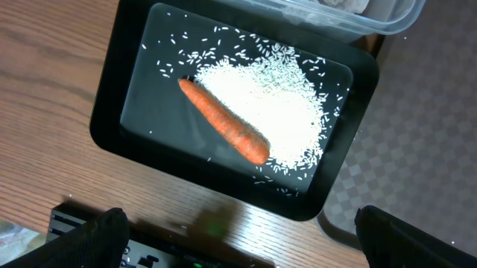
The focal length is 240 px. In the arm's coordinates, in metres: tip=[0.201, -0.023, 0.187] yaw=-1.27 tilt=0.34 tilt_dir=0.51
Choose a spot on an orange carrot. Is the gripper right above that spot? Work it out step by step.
Orange carrot: at (242, 138)
Going straight down, the gripper lands at: (250, 145)
Gap right in the image ≈ -0.009 m
Gap up in the image ≈ 0.008 m
Image right, in the arm's axes = (cos(yaw), sin(yaw)) = (cos(-1.27), sin(-1.27)) = (0.296, -0.955)
Image up, in the arm's axes = (-sin(yaw), cos(yaw)) = (0.955, 0.296)
Move = gap right * image right + gap up * image up = -0.009 * (0.296, -0.955) + 0.008 * (0.955, 0.296) = (0.005, 0.011) m
New position = tip + move = (0.201, -0.023) + (0.005, 0.011) = (0.206, -0.012) m
Distance to move = sqrt(0.005^2 + 0.011^2) = 0.012 m
Lined up (within 0.02 m)? 0.012 < 0.02, so yes
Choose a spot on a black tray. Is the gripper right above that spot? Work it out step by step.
Black tray: at (146, 123)
Going straight down, the gripper lands at: (250, 145)
Gap right in the image ≈ -0.131 m
Gap up in the image ≈ 0.021 m
Image right, in the arm's axes = (cos(yaw), sin(yaw)) = (cos(-1.27), sin(-1.27)) = (0.296, -0.955)
Image up, in the arm's axes = (-sin(yaw), cos(yaw)) = (0.955, 0.296)
Move = gap right * image right + gap up * image up = -0.131 * (0.296, -0.955) + 0.021 * (0.955, 0.296) = (-0.019, 0.131) m
New position = tip + move = (0.201, -0.023) + (-0.019, 0.131) = (0.182, 0.108) m
Distance to move = sqrt((-0.019)^2 + 0.131^2) = 0.132 m
Lined up (within 0.02 m)? 0.132 >= 0.02, so no
